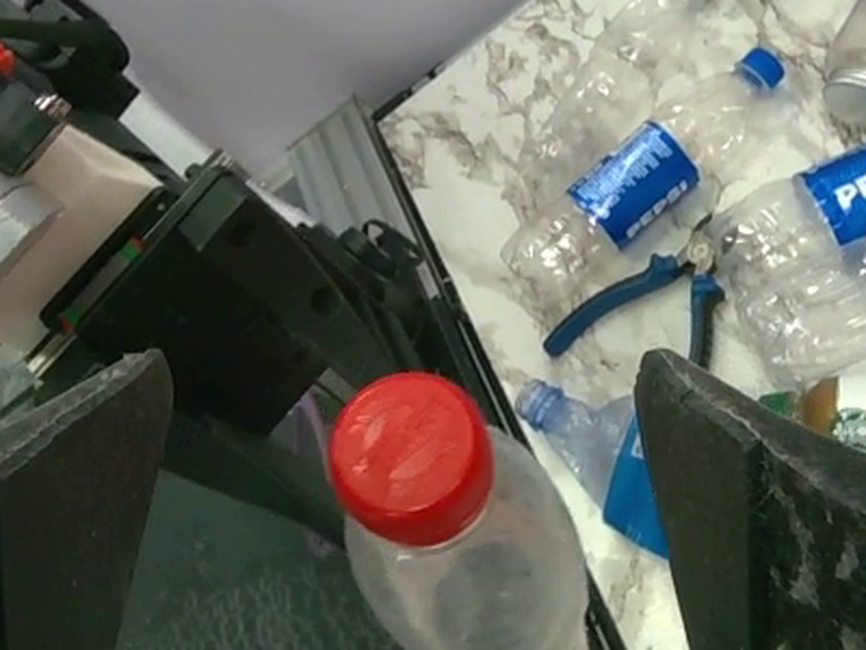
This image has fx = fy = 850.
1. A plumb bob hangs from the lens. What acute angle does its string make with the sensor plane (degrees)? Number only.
49
